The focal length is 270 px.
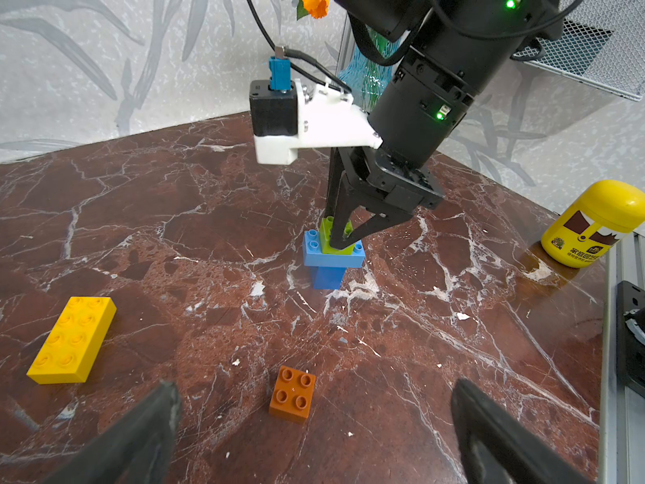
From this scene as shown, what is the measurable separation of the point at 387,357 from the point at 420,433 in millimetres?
64

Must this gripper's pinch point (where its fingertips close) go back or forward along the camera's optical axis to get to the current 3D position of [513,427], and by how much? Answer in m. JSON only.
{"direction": "back", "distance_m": 0.024}

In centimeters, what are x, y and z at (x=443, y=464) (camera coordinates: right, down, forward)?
(10.0, 17.3, 22.8)

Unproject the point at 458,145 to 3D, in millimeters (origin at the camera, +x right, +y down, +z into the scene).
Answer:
(350, -234, 712)

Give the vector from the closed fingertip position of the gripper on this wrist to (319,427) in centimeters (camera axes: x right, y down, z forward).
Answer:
(0.0, 9.6, 13.2)

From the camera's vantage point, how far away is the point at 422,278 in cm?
36.7

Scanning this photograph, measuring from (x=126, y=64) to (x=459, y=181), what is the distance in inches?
25.32

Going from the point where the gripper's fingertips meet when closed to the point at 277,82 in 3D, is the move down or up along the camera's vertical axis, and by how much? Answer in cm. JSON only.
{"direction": "up", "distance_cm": 14.6}

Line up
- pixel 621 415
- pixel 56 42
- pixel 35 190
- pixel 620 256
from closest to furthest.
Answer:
pixel 621 415
pixel 35 190
pixel 56 42
pixel 620 256

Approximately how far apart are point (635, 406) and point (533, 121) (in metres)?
0.520

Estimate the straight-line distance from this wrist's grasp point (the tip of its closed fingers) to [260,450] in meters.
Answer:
0.159

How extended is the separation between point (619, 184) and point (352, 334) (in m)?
0.435

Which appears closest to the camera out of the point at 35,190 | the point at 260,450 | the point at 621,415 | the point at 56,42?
the point at 260,450

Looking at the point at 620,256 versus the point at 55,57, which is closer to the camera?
the point at 55,57

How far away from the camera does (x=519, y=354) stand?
1.036 feet

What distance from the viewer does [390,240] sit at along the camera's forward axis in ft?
1.330

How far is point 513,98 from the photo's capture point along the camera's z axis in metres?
0.606

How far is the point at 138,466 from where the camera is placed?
7.7cm

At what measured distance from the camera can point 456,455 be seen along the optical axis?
235 mm

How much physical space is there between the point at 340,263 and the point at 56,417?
255 millimetres

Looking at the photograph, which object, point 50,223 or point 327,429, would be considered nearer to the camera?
point 327,429

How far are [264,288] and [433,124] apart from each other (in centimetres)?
22.3

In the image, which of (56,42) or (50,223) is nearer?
(50,223)

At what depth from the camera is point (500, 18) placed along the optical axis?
0.498 feet

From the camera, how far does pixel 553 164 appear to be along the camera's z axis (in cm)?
60.7

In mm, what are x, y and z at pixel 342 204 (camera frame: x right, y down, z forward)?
(16, -28, 221)

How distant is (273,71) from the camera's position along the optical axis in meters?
0.170
